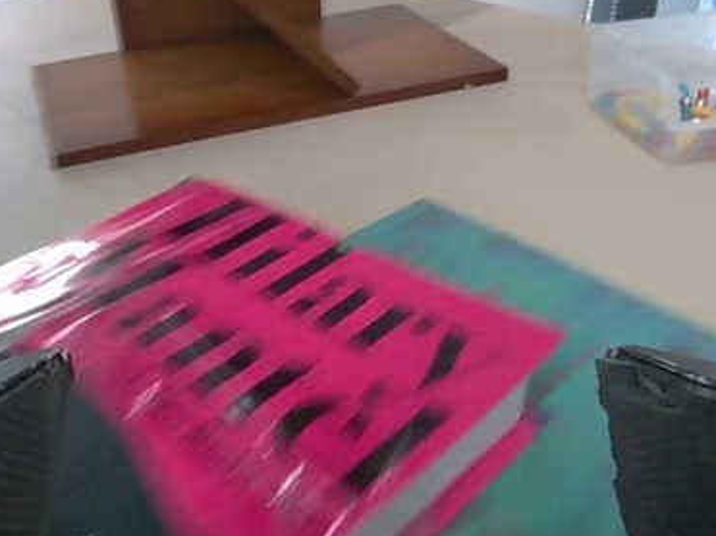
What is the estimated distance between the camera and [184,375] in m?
0.198

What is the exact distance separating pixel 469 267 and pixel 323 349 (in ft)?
0.324

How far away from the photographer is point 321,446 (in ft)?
0.578

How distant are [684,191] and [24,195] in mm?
331

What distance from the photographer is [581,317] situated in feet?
0.863

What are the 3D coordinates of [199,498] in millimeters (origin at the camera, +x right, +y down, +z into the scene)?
(-34, 50, 162)

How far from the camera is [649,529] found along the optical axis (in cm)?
8.9

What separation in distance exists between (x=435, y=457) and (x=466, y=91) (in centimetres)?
35.7

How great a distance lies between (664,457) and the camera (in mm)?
87

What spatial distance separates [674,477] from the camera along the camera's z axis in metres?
0.085

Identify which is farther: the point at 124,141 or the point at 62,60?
the point at 62,60

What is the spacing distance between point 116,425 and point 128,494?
23mm

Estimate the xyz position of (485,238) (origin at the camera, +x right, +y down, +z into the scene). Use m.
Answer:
(0.049, -0.011, 0.307)

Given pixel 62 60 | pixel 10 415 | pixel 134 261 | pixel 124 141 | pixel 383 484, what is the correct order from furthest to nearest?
pixel 62 60 → pixel 124 141 → pixel 134 261 → pixel 383 484 → pixel 10 415

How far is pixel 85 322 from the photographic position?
216 millimetres

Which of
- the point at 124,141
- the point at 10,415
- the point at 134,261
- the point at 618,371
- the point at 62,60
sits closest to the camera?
the point at 10,415

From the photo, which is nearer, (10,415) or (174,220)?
(10,415)

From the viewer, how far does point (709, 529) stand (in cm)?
7.8

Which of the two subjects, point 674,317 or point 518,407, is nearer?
point 518,407

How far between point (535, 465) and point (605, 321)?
7.3 cm

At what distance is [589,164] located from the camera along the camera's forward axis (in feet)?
1.361

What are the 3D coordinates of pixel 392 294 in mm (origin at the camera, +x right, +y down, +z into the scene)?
(10, 8, 229)

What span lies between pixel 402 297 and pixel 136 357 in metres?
0.079
